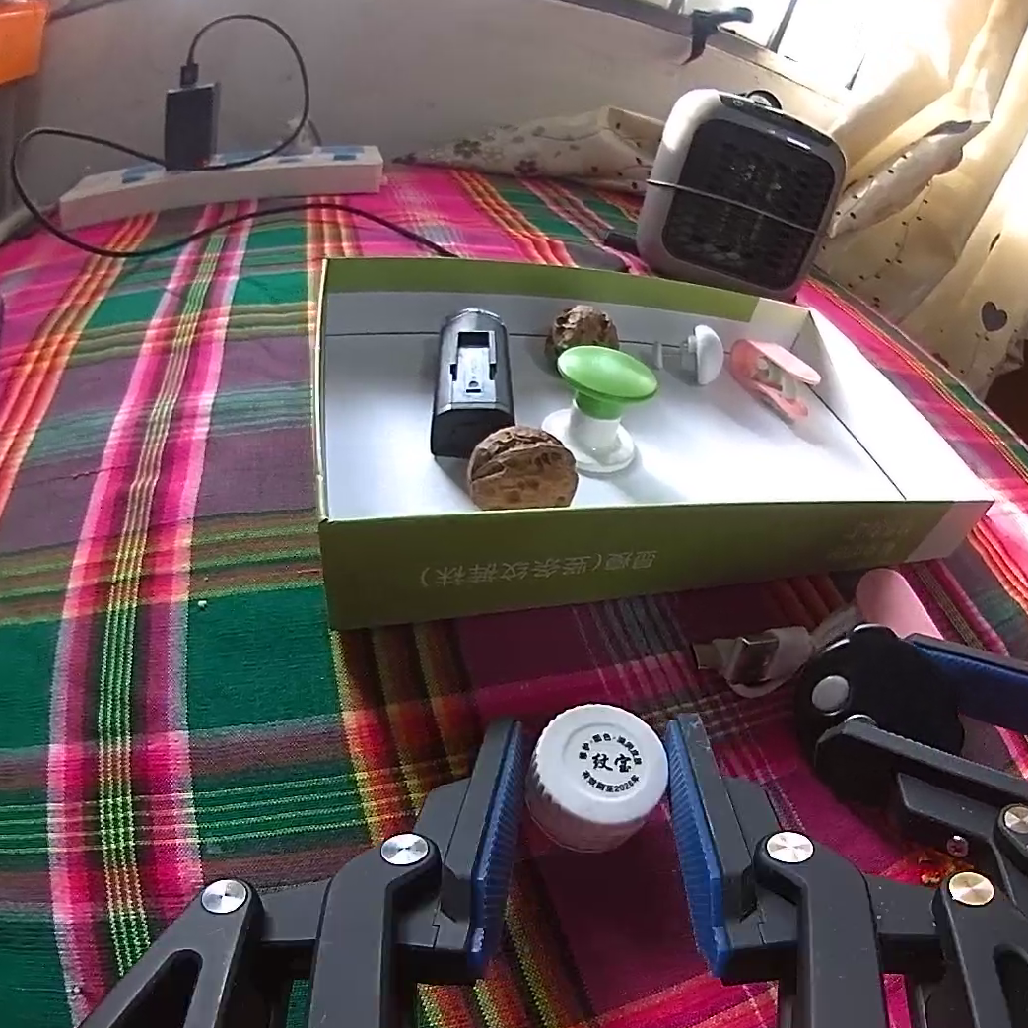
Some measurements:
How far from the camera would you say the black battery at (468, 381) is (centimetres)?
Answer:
around 17.8 cm
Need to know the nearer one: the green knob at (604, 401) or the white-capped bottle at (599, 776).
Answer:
the white-capped bottle
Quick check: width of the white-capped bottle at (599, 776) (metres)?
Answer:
around 0.026 m
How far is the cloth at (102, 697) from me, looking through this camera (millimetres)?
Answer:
around 105 mm
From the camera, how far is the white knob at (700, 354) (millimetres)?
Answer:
around 242 mm
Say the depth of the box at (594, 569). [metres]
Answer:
around 0.147 m
